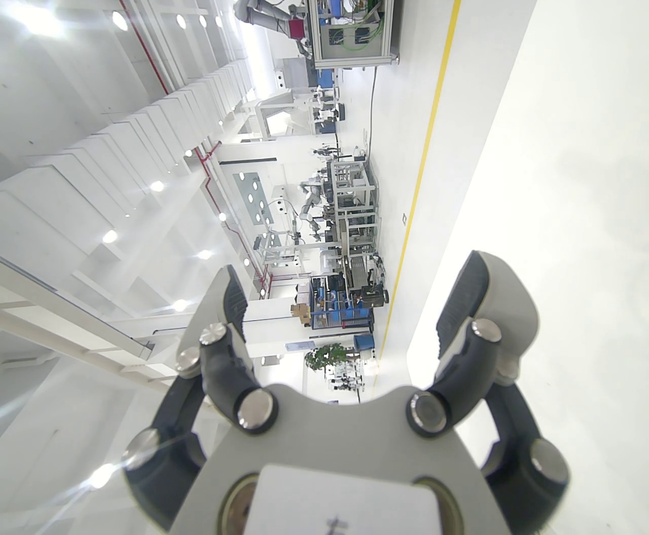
Distance of the spot at (203, 153) from the lens in metres?
Answer:
6.15
From the spot at (160, 169), how far is the spot at (121, 179) in metres?
Answer:
0.69
How far do you reckon the spot at (564, 55) is from the spot at (359, 231) in metres?
Answer:
4.57
am i right that the spot at (564, 55) is further from camera than the spot at (121, 179)
Yes or no?
Answer:
no
Of the spot at (359, 231) and the spot at (427, 184), which sits deeper in the scene?
Answer:
spot at (359, 231)
need distance the spot at (203, 153) to the spot at (427, 184)
(Unit: metres)
Answer:
6.47
Is it the spot at (160, 169) or the spot at (566, 178) that's closer to the camera?
Answer:
spot at (566, 178)
